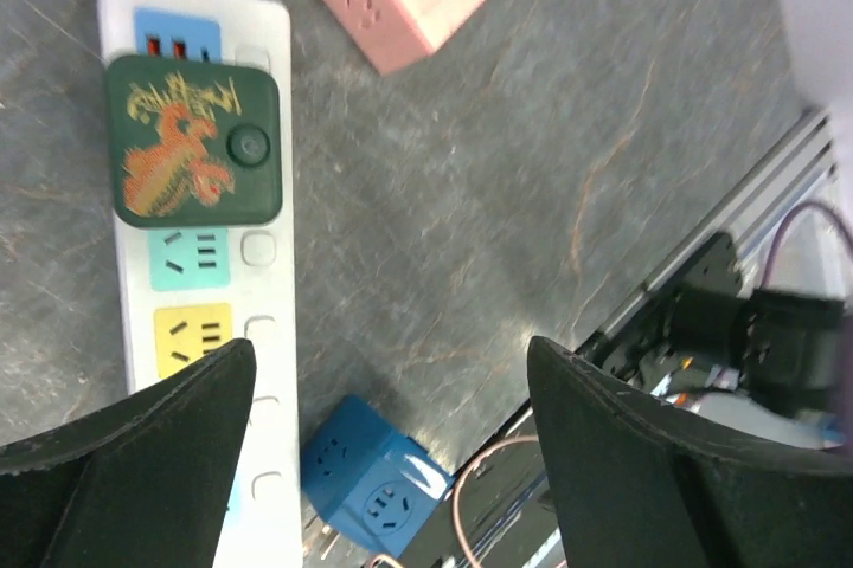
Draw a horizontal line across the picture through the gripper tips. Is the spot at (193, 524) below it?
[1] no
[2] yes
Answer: 2
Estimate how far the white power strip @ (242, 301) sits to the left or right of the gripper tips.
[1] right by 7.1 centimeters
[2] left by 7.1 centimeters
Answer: 2
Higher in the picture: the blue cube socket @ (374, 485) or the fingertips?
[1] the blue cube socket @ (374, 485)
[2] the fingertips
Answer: 2
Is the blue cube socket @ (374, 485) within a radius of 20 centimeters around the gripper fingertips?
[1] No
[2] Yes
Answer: 2
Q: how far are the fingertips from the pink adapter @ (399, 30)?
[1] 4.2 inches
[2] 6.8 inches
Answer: 2
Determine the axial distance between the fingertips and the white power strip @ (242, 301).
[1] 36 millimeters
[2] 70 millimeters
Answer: 2
